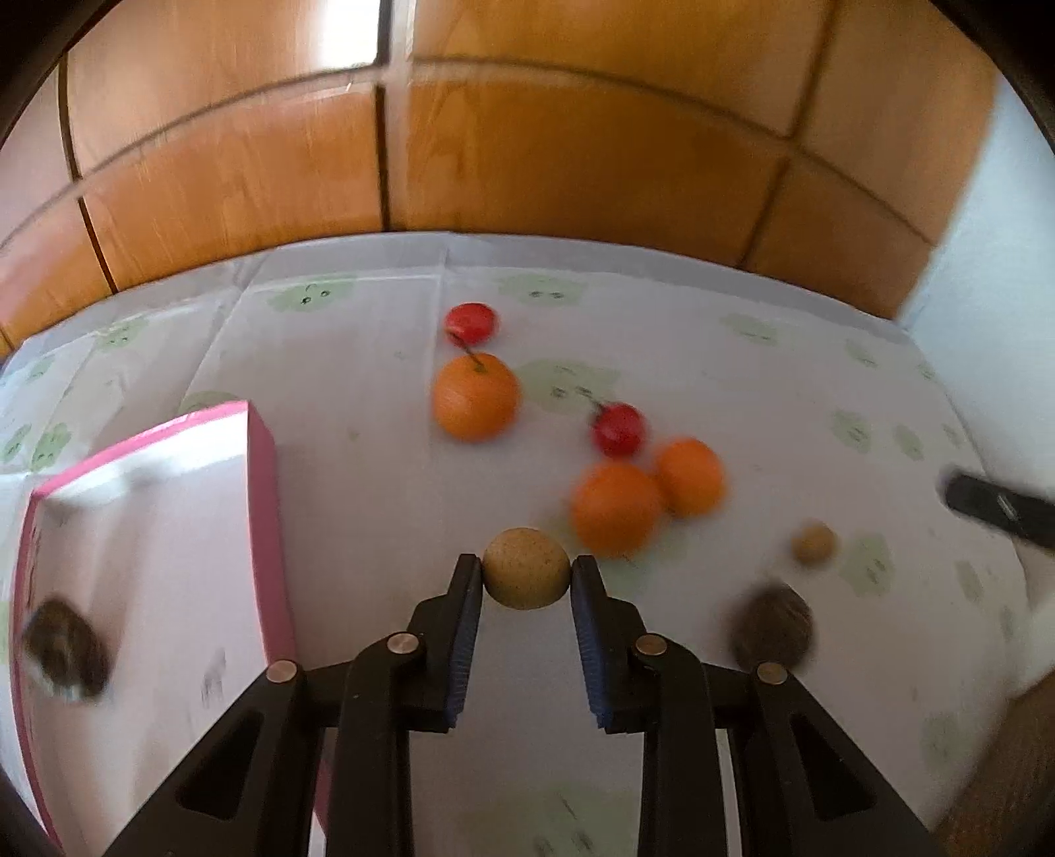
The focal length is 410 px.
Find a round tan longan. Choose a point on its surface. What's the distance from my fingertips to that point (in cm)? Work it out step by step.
Where the fingertips would meet: pixel (523, 564), depth ≈ 13.1 cm
Round tan longan: pixel (525, 566), depth ≈ 10.9 cm
Ahead = object depth - fingertip depth = 10.9 - 13.1 = -2.2 cm
Right of the fingertips ≈ 0.1 cm
Down from the fingertips ≈ -0.5 cm
Distance = √(ahead² + right² + down²) = √((-2.2)² + 0.1² + (-0.5)²) = 2.3 cm
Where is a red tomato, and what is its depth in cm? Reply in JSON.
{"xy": [470, 322], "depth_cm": 21.5}
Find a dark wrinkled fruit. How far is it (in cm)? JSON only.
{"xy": [775, 623], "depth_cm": 13.2}
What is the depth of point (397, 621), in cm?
13.9
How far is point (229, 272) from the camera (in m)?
0.258
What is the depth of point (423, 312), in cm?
24.1
